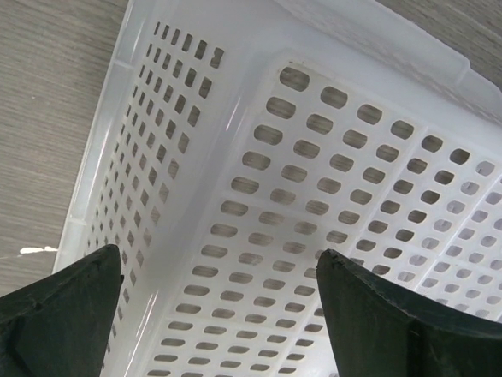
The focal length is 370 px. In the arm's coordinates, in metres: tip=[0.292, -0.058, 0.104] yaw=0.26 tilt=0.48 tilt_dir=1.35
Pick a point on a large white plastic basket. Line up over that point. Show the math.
Large white plastic basket: at (304, 133)
Going straight down, the gripper lands at: (218, 255)
Error right in the picture ≈ 0.024 m
Error up in the picture ≈ 0.052 m
Picture right, in the arm's axes = (cos(yaw), sin(yaw)) = (cos(0.26), sin(0.26)) = (0.966, 0.257)
Picture up, in the arm's axes = (-sin(yaw), cos(yaw)) = (-0.257, 0.966)
Move = error right · picture right + error up · picture up = 0.024 · (0.966, 0.257) + 0.052 · (-0.257, 0.966) = (0.010, 0.056) m
New position = tip + move = (0.292, -0.058) + (0.010, 0.056) = (0.302, -0.002) m
Length of the move = √(0.010² + 0.056²) = 0.057 m
Already lined up (within 0.02 m)? 0.057 ≥ 0.02, so no
